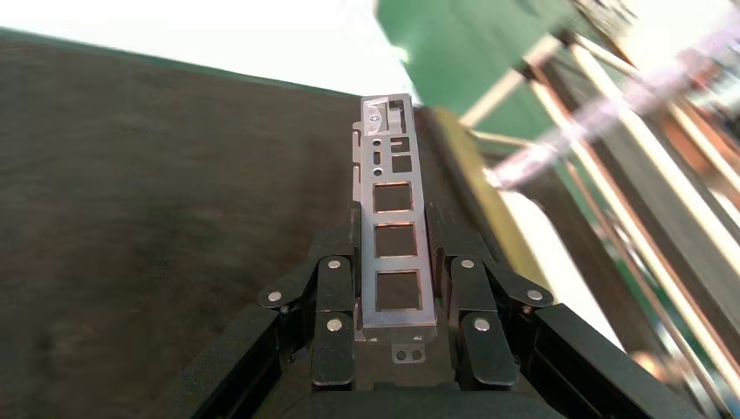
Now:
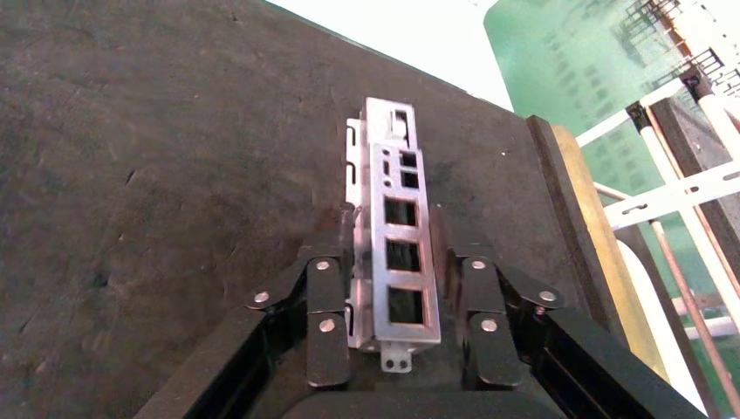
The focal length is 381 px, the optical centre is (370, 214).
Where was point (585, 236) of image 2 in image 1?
[475, 205]
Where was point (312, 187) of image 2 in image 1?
[222, 227]
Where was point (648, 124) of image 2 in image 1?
[537, 79]
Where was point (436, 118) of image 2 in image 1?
[327, 133]
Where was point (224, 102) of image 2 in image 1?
[126, 173]
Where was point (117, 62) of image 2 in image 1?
[15, 163]
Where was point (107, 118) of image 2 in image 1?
[20, 216]
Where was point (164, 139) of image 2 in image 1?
[78, 221]
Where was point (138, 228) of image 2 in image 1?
[73, 303]
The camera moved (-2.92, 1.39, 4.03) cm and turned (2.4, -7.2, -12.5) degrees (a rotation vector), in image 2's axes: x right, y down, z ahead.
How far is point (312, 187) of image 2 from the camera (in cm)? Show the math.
In image 1: (222, 227)
Lens distortion: small
Without the rotation = (222, 227) rotated by (-2.4, 7.2, 12.5) degrees = (273, 216)
Parallax in x = 273 - 312 = -39 px
Pixels from centre = 273 - 370 = -97 px
Depth = (focal length * move right - pixels from centre * move ahead) / parallax = (381 * (-2.92) - (-97) * 4.03) / (-39) = (-1112.52 - (-390.91)) / (-39) = -721.61 / (-39) = 18.5 cm
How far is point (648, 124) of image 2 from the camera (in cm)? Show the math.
In image 1: (537, 79)
Lens distortion: small
Without the rotation = (537, 79) rotated by (-2.4, 7.2, 12.5) degrees = (621, 134)
Parallax in x = 621 - 648 = -27 px
Pixels from centre = 621 - 370 = 251 px
Depth = (focal length * move right - pixels from centre * move ahead) / parallax = (381 * (-2.92) - 251 * 4.03) / (-27) = (-1112.52 - 1011.53) / (-27) = -2124.05 / (-27) = 78.7 cm
